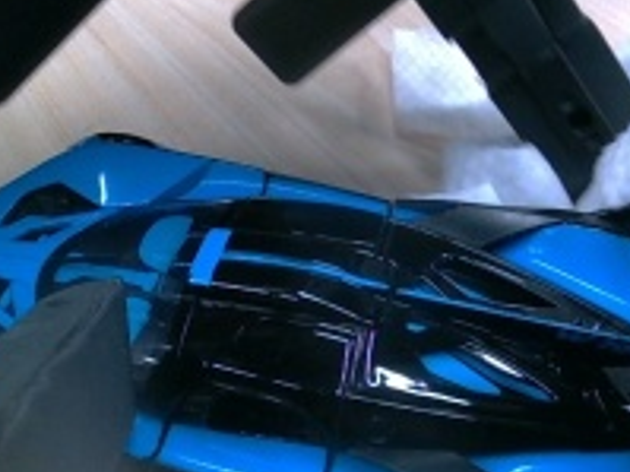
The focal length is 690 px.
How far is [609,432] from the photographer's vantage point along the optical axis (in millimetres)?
97

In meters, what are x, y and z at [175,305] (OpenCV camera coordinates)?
(-0.021, 0.011, 0.105)

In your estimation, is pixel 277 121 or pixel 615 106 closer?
pixel 615 106

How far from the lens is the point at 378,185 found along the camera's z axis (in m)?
0.17

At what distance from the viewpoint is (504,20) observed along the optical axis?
0.12 m

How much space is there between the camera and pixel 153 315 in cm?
10.9

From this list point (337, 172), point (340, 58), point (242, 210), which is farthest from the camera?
point (340, 58)

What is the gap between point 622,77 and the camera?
5.21 inches

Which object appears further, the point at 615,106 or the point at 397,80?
the point at 397,80

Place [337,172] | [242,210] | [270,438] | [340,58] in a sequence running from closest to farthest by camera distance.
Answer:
[270,438]
[242,210]
[337,172]
[340,58]

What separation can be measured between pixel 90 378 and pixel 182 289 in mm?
31

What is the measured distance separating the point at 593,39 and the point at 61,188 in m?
0.10

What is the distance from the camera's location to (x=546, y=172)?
15.6 cm

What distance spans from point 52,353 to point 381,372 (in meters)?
0.05

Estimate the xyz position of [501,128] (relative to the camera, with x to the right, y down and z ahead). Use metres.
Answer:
(0.045, -0.026, 0.167)

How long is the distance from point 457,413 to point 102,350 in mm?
49

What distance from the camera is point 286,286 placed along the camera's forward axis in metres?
0.10

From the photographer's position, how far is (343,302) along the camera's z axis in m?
0.10

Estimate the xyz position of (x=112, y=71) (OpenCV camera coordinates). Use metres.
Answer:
(-0.058, -0.047, 0.200)

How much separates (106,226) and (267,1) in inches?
1.98

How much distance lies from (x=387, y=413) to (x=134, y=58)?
14.7 centimetres

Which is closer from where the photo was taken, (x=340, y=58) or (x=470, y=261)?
(x=470, y=261)

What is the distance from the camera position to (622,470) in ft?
0.30
